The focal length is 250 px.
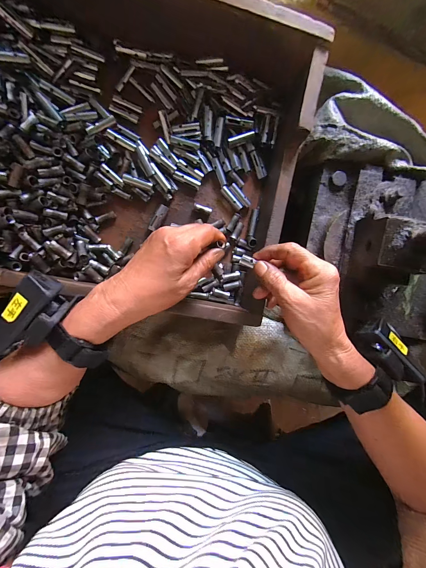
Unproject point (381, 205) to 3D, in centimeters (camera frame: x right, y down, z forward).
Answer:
(20.5, -9.6, 30.8)

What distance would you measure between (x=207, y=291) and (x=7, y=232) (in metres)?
0.240

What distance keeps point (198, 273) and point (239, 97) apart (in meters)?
0.239

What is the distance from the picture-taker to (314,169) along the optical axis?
33.6 cm

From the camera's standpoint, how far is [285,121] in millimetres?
324

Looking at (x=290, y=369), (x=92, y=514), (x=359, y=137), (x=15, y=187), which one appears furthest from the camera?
(x=290, y=369)

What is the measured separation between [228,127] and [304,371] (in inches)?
13.84

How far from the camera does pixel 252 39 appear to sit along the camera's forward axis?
11.87 inches

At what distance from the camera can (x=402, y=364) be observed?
255 millimetres

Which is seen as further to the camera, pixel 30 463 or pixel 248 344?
pixel 248 344

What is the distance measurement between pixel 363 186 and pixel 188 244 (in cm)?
24.1

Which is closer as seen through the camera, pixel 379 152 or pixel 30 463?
pixel 30 463

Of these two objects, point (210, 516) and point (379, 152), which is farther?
point (379, 152)

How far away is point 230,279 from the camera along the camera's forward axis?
0.342 meters

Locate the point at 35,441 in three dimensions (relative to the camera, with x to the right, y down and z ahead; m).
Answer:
(-0.165, 0.146, 0.233)

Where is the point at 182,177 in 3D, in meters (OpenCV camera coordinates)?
(-0.040, -0.140, 0.331)

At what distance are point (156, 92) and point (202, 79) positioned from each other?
0.061 meters

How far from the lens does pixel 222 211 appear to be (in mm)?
350

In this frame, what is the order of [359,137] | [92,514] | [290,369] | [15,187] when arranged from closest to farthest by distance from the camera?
1. [92,514]
2. [15,187]
3. [359,137]
4. [290,369]

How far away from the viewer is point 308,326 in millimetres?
241

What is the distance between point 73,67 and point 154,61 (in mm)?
97

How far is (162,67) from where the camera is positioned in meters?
0.316

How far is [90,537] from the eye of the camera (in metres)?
0.208
